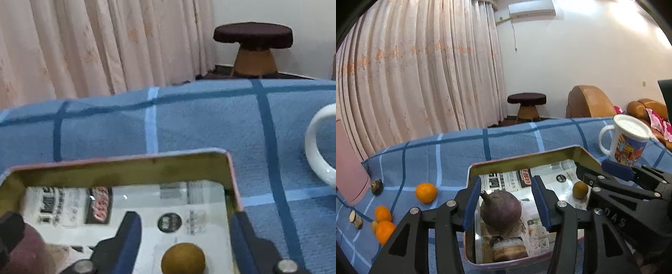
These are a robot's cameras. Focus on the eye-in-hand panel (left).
| the small brown round fruit @ [182, 263] depth estimate (inches) | 5.4 |
| the metal tin @ [116, 167] depth estimate (inches) | 8.0 |
| the large purple round fruit @ [29, 251] depth estimate (inches) | 5.6 |
| the spot at pixel [44, 210] depth estimate (inches) | 8.3 |
